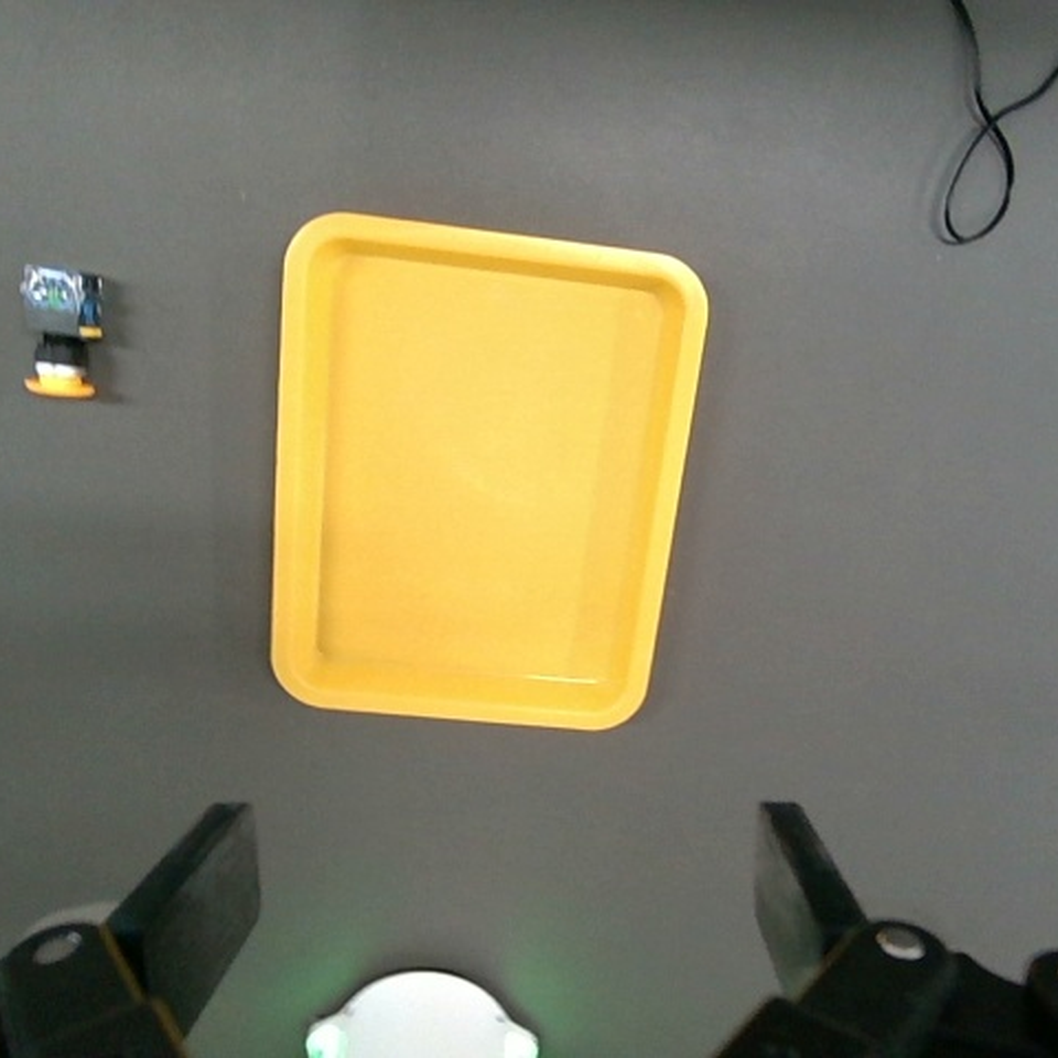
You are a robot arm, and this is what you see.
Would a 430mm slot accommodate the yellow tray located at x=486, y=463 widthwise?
yes
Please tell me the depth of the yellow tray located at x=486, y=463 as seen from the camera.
About 23.2in from the camera.
